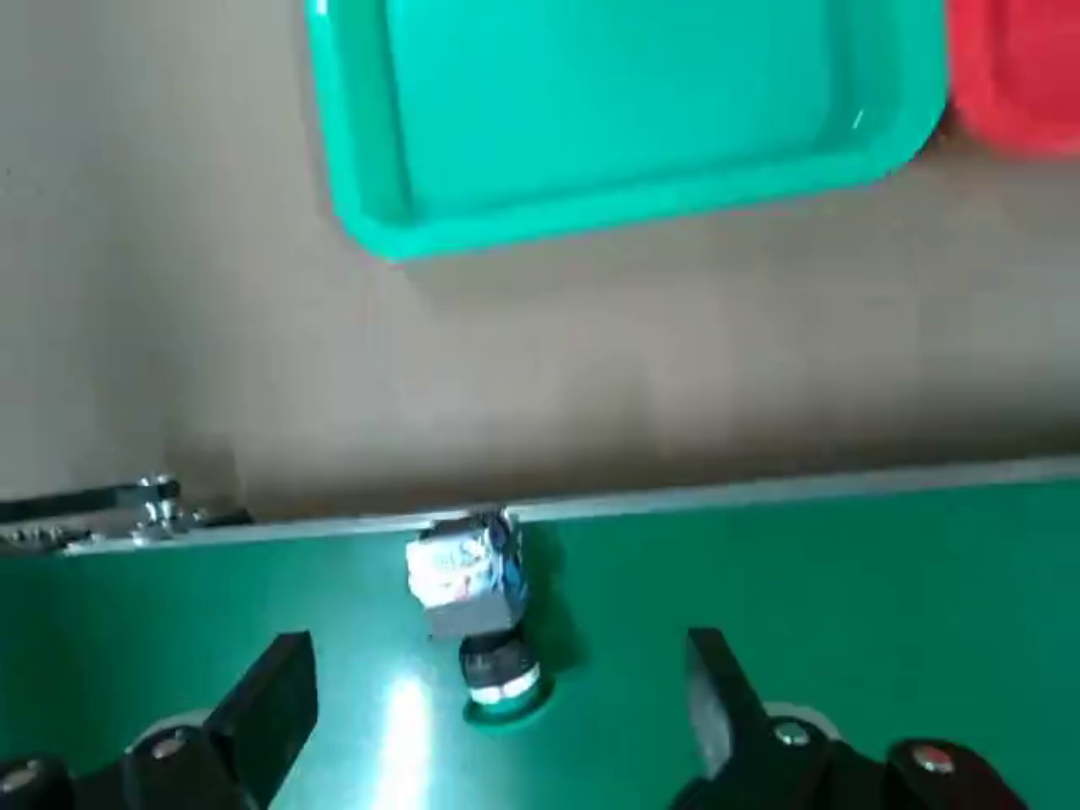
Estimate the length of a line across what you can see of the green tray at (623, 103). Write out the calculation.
Physical size ≈ 26.6 cm
Edges: (321, 129), (934, 129)
Size in pixels = 934 − 321 = 613 px
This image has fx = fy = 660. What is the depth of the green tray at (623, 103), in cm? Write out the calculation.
Distance from the camera = focal length × physical size / size in pixels = 660 × 26.6 / 613 = 28.6 cm
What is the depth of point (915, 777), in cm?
8.7
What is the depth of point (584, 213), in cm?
28.0
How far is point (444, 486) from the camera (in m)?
0.342
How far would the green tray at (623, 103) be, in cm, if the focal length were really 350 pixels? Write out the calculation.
Distance from the camera = focal length × physical size / size in pixels = 350 × 26.6 / 613 = 15.2 cm
